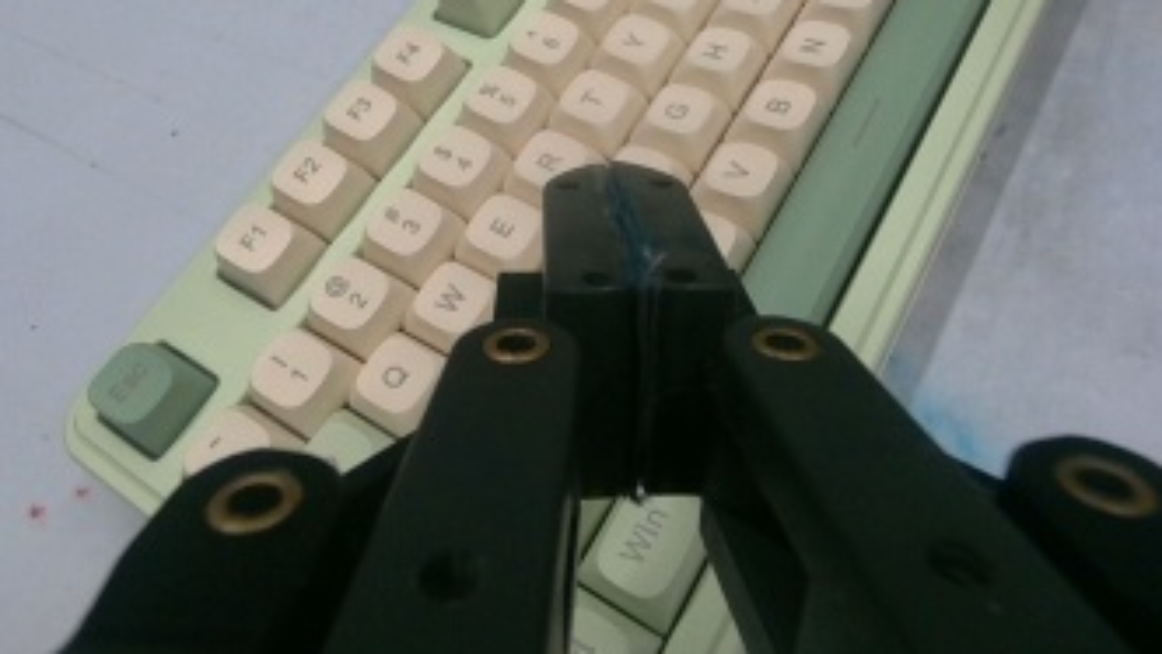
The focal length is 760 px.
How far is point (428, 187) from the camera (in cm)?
16.7
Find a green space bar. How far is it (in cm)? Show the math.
Location: (820, 229)
Opposite edges: (834, 113), (909, 150)
Span in the image = √((909 − 834)² + (150 − 113)²) = 84 px
Actual span ≈ 1.7 cm
Depth = focal length × actual span / span in the image = 760 × 1.7 / 84 = 15.4 cm
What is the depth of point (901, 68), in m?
0.163
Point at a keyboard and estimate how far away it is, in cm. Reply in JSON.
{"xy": [743, 26], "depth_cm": 17.8}
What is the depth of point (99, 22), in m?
0.282
